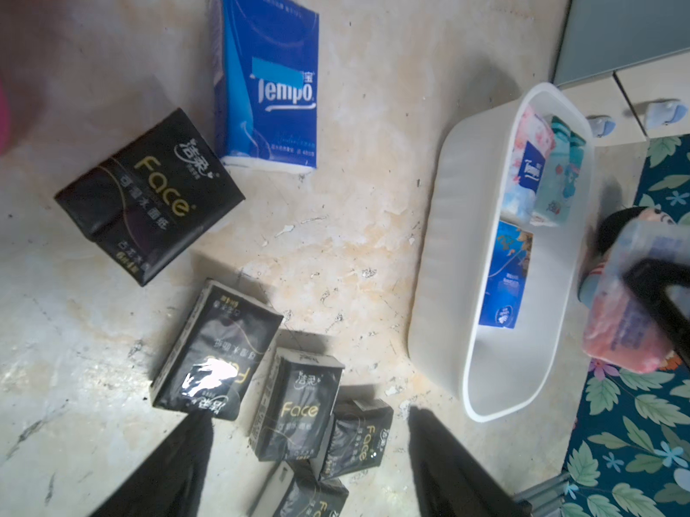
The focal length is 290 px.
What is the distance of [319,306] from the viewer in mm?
208

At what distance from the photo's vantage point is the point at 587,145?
0.283 m

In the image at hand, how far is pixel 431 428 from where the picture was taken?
84 mm

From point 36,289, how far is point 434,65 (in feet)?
0.969

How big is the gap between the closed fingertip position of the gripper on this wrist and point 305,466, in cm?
14.6

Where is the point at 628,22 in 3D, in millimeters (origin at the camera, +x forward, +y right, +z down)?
(320, 280, -220)

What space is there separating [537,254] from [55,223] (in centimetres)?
35.1

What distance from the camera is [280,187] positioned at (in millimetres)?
178

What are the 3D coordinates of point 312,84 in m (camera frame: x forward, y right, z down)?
(0.151, -0.018, -0.086)

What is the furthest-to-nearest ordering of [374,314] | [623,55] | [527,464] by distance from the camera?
1. [527,464]
2. [623,55]
3. [374,314]

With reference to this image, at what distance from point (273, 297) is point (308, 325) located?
0.036 meters

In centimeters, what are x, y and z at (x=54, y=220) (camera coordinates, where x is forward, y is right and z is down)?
(11.5, -12.9, -1.6)

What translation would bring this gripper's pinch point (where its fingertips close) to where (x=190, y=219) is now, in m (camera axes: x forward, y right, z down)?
(0.033, -0.062, -0.068)

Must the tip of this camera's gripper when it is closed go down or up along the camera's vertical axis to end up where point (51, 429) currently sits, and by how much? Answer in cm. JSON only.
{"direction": "down", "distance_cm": 2.6}

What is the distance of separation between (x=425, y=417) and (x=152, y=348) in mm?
139

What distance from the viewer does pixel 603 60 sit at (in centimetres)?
33.0

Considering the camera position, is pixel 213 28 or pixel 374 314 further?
pixel 374 314

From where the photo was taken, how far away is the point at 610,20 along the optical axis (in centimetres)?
33.2

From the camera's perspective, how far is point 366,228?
0.224m

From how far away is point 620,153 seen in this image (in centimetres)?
56.5

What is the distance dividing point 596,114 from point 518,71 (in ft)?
0.432

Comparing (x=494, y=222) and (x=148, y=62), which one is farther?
(x=494, y=222)

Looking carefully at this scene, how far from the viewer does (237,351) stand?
0.150 m

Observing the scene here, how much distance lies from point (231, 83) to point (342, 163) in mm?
92

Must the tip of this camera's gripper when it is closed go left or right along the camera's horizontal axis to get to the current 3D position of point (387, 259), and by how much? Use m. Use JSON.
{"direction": "right", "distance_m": 0.044}

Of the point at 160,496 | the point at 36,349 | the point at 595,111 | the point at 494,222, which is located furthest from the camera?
the point at 595,111

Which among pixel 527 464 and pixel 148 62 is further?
pixel 527 464
